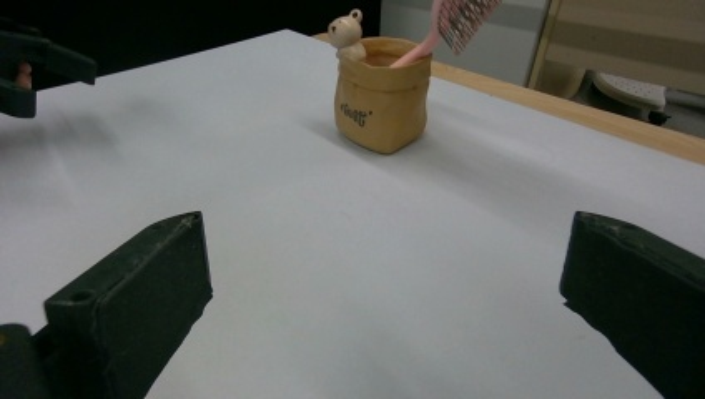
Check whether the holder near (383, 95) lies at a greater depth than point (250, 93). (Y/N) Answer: N
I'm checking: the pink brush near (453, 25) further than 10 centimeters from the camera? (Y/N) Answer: Y
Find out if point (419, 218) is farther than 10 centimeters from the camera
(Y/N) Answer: Y
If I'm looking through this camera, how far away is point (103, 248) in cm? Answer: 23.8 centimeters
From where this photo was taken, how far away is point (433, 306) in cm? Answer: 19.7 centimeters
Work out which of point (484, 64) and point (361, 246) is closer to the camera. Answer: point (361, 246)
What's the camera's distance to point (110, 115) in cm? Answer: 39.3 centimeters
